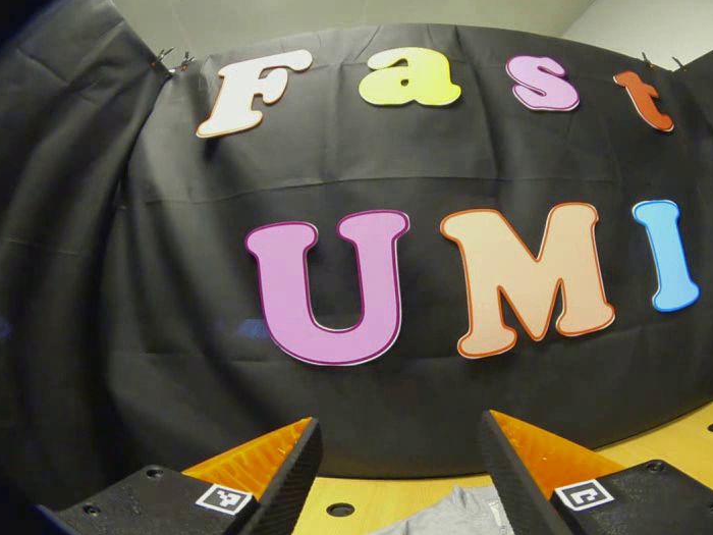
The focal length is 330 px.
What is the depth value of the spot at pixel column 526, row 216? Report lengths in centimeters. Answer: 60.2 centimeters
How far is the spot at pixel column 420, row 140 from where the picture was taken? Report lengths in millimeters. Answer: 656 millimeters
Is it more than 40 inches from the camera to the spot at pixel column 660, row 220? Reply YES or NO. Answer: NO
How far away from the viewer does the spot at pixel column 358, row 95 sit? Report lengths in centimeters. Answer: 70.0 centimeters
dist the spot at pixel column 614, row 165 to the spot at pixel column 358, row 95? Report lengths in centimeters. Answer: 67.6 centimeters
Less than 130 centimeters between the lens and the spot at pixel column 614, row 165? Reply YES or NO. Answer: YES
